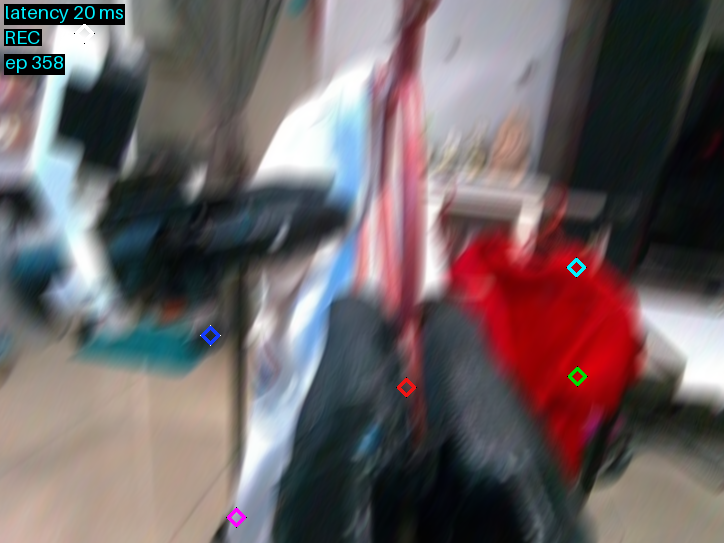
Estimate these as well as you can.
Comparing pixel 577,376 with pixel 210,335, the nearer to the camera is pixel 210,335.
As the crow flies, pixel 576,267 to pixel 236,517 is 0.621 m.
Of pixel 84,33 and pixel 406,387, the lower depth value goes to pixel 406,387.
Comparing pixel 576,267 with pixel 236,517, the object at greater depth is pixel 576,267.
